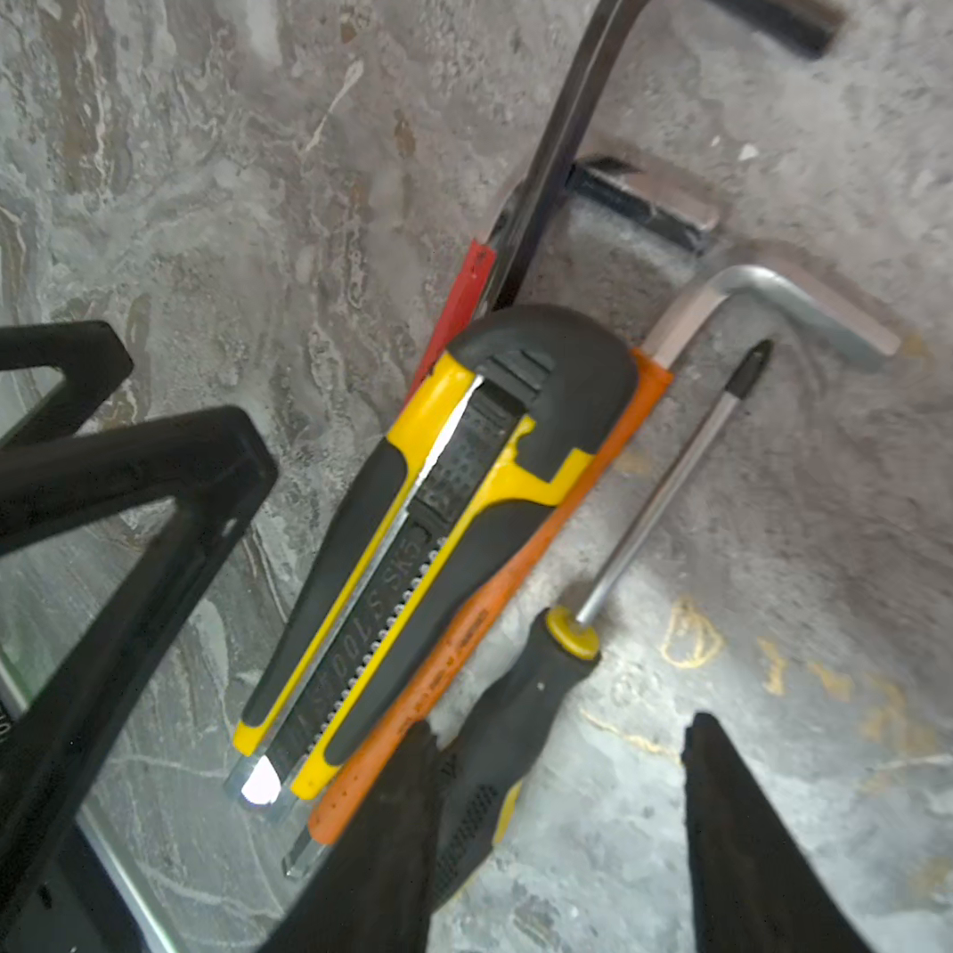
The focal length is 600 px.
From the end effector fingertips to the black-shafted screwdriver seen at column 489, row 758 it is 0.054 meters.
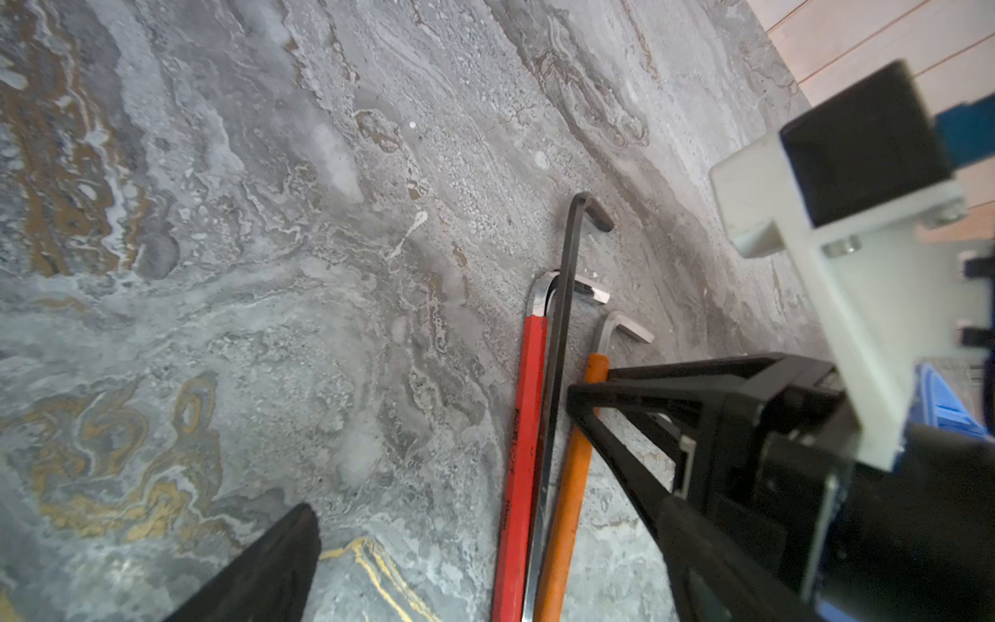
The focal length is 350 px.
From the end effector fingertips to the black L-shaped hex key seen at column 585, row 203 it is 0.166 meters.
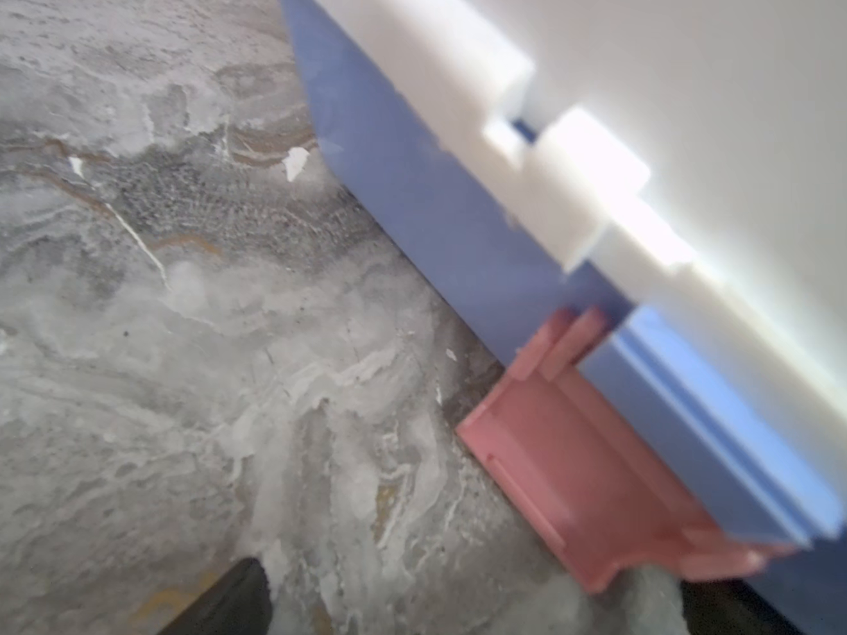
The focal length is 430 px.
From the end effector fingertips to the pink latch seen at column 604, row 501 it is 0.033 meters.
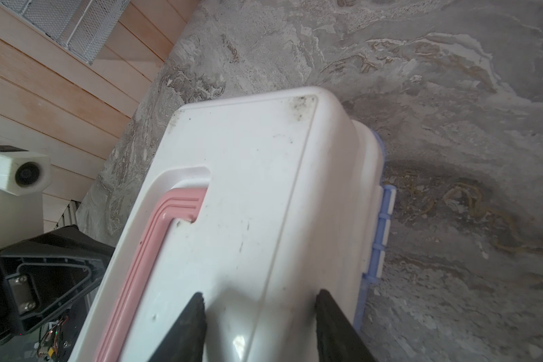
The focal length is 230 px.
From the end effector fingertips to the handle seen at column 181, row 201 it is 0.072 meters.
